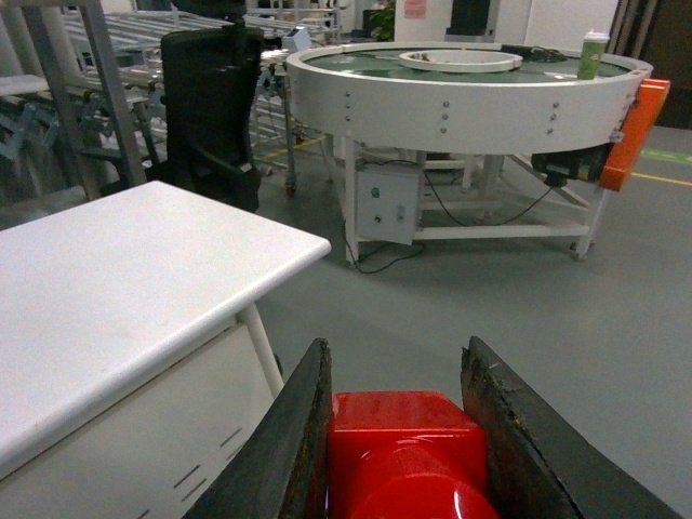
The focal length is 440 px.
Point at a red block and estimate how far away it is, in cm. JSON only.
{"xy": [407, 453], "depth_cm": 7.6}
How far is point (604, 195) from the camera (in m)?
1.927
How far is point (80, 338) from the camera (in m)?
0.504
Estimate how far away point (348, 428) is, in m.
0.081
